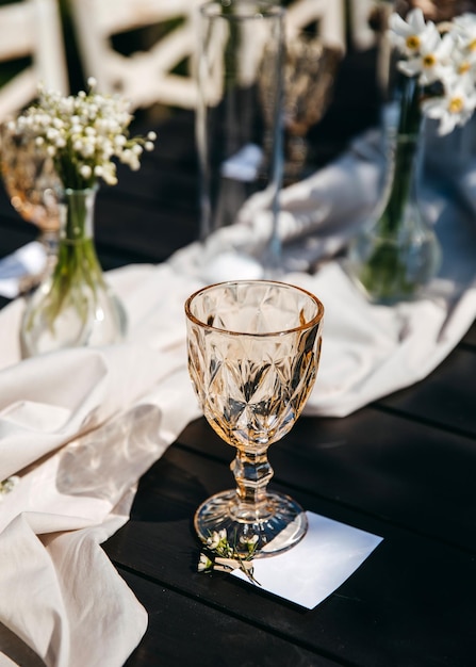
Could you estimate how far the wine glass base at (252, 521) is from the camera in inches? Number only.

34.7

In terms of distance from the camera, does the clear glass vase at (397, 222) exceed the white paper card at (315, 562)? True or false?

True.

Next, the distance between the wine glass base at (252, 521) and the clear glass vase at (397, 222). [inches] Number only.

14.6

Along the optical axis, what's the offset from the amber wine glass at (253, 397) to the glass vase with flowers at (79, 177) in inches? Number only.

5.4

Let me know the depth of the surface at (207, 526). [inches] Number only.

34.8

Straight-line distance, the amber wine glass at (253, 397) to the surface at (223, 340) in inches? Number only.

1.6

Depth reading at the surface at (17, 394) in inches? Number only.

37.6

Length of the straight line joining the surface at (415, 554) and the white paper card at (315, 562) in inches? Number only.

2.4

